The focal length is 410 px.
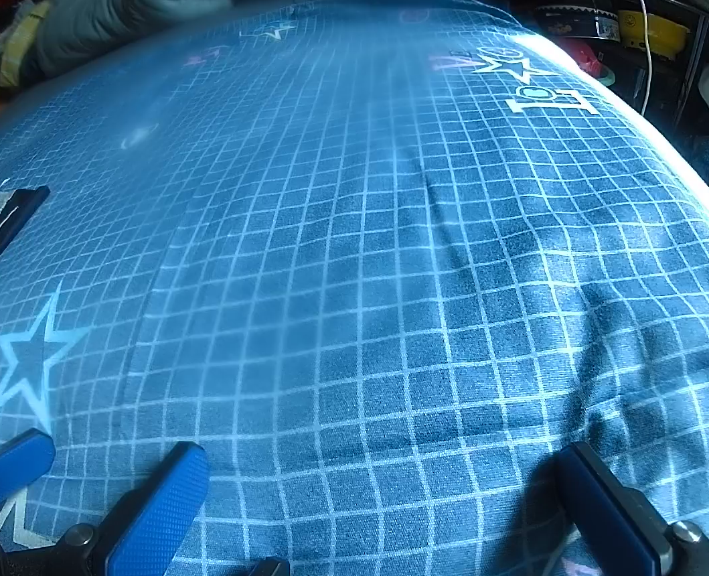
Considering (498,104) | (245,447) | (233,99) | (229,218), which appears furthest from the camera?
(233,99)

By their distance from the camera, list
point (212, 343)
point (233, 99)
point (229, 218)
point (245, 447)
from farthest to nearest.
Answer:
point (233, 99), point (229, 218), point (212, 343), point (245, 447)

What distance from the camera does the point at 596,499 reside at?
0.261ft

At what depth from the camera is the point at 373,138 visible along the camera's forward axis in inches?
9.75

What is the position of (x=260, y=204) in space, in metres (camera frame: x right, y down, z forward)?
(-0.050, -0.045, 0.213)

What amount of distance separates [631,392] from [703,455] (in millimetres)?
38

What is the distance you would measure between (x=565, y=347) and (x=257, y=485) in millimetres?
120

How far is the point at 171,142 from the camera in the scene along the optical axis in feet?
0.953

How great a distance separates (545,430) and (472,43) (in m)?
0.444

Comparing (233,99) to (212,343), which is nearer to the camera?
(212,343)

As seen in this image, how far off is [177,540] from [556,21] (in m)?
2.029

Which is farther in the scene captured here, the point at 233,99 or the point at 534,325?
the point at 233,99

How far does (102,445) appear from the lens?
13.1 cm

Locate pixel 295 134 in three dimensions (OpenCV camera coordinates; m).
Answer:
(-0.041, -0.105, 0.264)

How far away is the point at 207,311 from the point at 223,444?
0.062 metres

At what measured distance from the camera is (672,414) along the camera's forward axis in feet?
0.354

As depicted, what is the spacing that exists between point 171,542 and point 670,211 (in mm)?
269

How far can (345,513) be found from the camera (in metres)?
0.109

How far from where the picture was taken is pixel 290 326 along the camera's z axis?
15.9 cm

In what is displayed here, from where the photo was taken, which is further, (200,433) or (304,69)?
(304,69)

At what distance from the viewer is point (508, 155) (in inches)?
8.82

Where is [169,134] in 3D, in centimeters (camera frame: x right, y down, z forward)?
(-15.6, -13.2, 30.3)

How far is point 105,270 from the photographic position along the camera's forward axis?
7.68 inches
